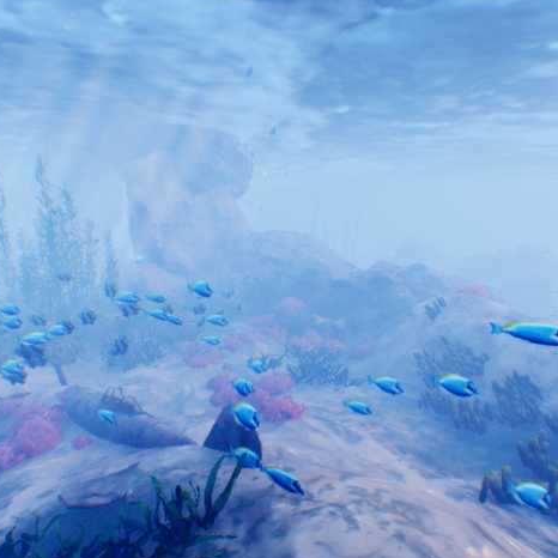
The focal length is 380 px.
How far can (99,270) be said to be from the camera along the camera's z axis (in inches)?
1530

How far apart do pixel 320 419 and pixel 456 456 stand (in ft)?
11.2

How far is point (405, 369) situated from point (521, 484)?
944 cm

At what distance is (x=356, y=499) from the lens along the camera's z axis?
429 cm

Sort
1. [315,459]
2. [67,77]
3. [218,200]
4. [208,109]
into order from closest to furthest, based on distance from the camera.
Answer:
[315,459] → [67,77] → [208,109] → [218,200]

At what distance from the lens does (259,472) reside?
5752 mm

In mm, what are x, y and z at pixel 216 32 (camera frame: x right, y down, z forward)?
(-2264, -8677, 14567)

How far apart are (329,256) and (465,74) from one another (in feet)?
40.9

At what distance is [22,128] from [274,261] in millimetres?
22441

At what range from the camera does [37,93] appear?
21680 millimetres

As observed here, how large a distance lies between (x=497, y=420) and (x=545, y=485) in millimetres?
3583

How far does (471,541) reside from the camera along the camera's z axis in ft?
12.1

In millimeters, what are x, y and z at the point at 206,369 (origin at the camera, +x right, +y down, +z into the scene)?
(-3150, 3959, 16219)

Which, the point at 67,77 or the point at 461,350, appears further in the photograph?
the point at 67,77

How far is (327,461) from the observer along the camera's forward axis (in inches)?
278

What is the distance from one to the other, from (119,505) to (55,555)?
3.35 ft

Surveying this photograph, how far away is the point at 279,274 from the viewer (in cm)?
2350

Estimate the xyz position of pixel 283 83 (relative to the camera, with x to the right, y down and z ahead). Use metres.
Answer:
(0.17, -9.34, 19.56)

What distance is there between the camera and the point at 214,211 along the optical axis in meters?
29.2

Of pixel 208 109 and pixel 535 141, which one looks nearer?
pixel 208 109

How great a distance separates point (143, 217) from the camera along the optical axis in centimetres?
2518

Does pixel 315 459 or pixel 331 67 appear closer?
pixel 315 459

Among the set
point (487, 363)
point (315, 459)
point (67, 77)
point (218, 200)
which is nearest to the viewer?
point (315, 459)
